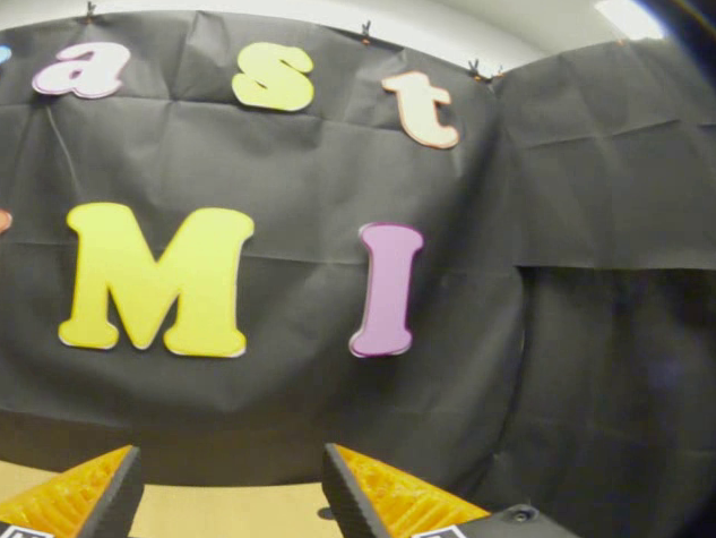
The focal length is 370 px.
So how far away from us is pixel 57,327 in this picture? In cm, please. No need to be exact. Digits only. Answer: 48
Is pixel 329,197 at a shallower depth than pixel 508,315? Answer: yep
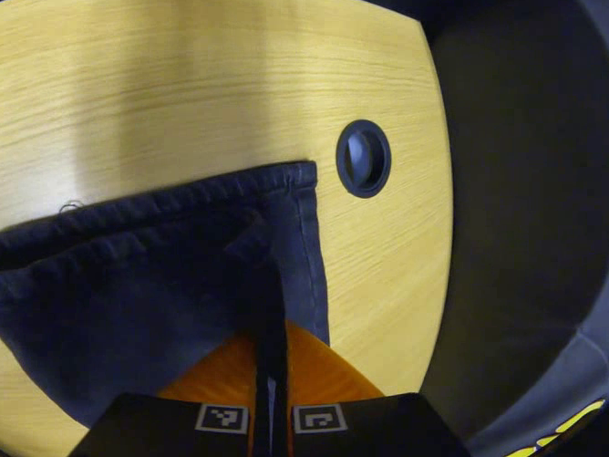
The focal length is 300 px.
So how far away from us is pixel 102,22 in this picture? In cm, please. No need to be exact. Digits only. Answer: 9
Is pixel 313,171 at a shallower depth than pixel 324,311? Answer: yep
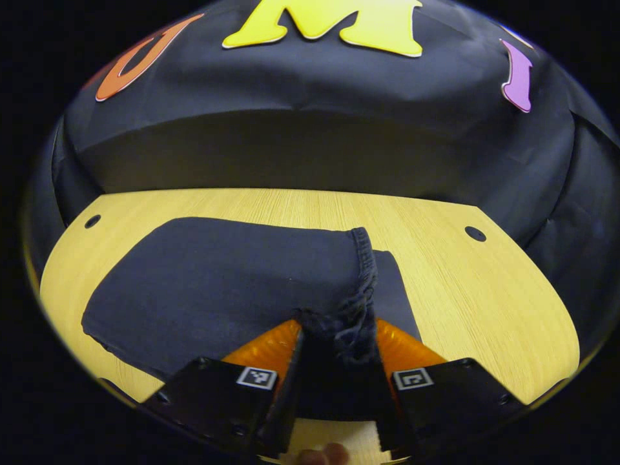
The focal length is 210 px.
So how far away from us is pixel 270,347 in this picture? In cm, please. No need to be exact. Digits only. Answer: 9
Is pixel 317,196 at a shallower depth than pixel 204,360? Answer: nope
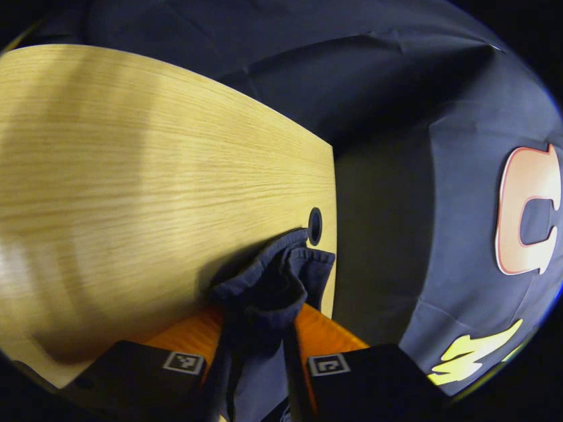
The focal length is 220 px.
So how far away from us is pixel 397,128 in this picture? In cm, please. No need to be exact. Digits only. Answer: 31
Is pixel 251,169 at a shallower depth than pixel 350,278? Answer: yep
